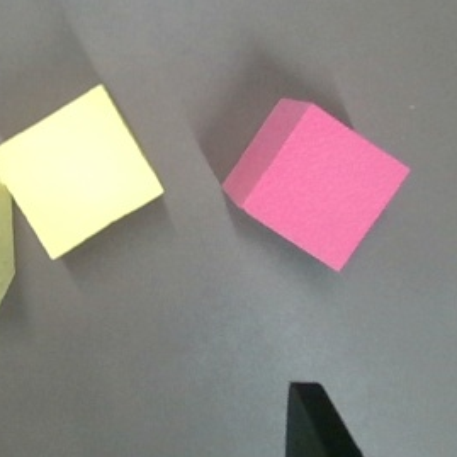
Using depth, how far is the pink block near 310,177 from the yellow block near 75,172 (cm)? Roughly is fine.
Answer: 11 centimetres
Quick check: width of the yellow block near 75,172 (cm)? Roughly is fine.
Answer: 6 centimetres
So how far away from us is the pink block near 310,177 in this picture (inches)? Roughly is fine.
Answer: 12 inches
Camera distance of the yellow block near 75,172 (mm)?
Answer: 313 millimetres
